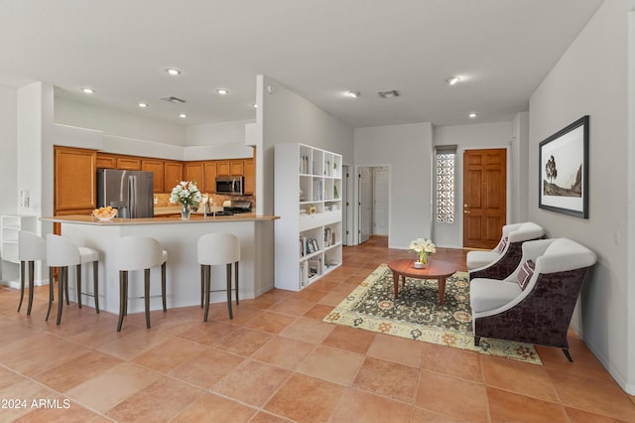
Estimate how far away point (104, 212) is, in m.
3.795
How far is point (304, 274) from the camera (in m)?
4.836
